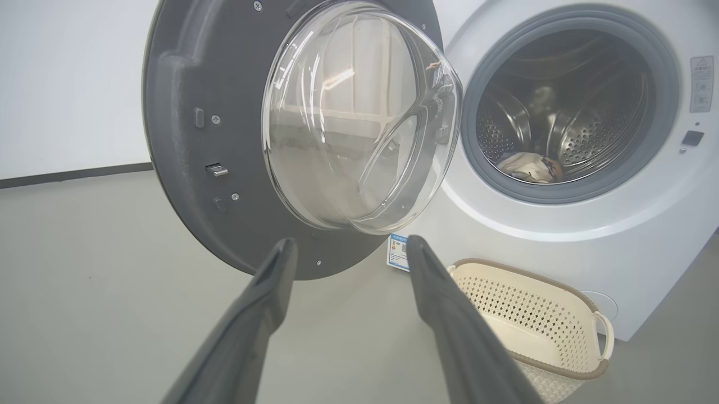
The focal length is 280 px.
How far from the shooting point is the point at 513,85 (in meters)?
0.721

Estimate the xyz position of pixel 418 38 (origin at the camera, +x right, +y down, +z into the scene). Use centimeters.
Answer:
(7.0, -19.0, 32.2)

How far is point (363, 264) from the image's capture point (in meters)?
0.783

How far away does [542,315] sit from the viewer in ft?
1.877

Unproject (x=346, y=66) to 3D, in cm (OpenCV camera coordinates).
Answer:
(-1.4, -13.4, 27.6)

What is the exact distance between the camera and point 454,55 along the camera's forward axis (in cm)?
47.3

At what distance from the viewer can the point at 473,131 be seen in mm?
519

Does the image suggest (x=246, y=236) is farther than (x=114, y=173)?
No

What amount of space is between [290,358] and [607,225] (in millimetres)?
654

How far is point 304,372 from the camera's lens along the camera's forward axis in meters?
0.519

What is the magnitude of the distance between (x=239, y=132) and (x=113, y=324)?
2.262 ft

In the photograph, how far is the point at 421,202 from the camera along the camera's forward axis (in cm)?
39.1

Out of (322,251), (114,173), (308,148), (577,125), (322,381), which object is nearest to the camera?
(308,148)

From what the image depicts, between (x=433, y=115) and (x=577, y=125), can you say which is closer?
(x=433, y=115)

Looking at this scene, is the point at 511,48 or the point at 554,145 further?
the point at 554,145

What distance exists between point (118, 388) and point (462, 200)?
767 millimetres

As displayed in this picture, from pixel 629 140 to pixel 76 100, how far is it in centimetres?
185.1

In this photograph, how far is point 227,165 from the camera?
242 mm

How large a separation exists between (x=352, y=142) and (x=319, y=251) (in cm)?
15.7

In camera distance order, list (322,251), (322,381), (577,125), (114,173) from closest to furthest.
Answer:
(322,251) < (322,381) < (577,125) < (114,173)

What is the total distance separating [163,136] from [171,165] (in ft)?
0.078

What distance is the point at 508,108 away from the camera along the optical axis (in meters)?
0.753

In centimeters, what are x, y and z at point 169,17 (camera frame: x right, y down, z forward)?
(-13.9, -13.2, 19.0)
